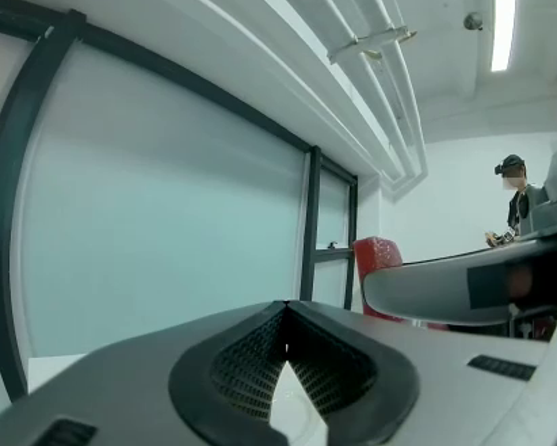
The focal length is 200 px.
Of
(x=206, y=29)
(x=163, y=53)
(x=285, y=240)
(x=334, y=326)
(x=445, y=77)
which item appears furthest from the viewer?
(x=445, y=77)

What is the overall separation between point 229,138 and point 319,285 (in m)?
1.42

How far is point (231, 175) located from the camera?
1103mm

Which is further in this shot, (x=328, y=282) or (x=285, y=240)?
(x=328, y=282)

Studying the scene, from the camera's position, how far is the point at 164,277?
0.86 metres

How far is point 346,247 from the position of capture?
2.22 meters

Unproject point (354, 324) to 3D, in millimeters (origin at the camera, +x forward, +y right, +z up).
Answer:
(84, 33, -46)

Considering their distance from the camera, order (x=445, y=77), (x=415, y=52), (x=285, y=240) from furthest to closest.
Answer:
(x=445, y=77)
(x=415, y=52)
(x=285, y=240)

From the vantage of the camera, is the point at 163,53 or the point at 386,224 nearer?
the point at 163,53

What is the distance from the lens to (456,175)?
7.553 ft

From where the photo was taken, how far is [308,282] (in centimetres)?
151.9

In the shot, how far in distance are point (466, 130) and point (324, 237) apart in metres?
2.81

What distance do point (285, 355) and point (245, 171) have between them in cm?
115.4

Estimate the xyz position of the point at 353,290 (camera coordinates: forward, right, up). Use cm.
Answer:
(220.7, 83.9, -78.2)

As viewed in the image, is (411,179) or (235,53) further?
(411,179)

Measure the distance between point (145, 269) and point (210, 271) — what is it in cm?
32.8

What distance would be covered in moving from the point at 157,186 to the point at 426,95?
3784 mm

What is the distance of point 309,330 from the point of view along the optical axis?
0.09m

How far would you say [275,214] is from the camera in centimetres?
138.4

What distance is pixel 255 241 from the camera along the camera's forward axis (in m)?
1.26

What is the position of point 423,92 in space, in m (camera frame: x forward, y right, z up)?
(2.406, 2.270, 2.008)

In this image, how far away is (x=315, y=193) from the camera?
1.56 metres

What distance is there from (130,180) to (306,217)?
46.72 inches
